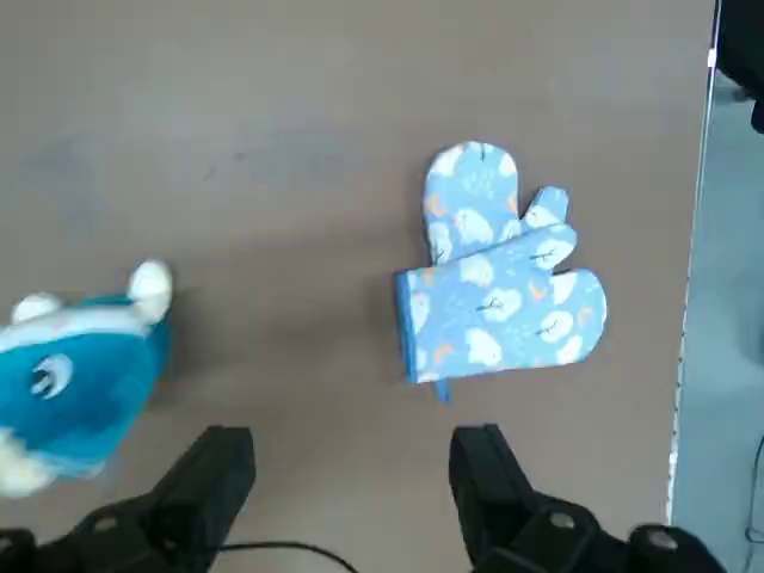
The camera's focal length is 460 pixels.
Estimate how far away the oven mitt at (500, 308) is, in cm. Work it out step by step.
Physical size ≈ 14.3 cm
Edge pixels: (488, 248), (512, 368)
Size in the image = √((512 − 488)² + (368 − 248)²) = 122 px
Distance = focal length × physical size ÷ size in the image = 460 × 14.3 ÷ 122 = 53.9 cm
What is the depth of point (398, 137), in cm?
47.8
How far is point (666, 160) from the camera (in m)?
0.562
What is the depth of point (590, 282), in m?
0.547
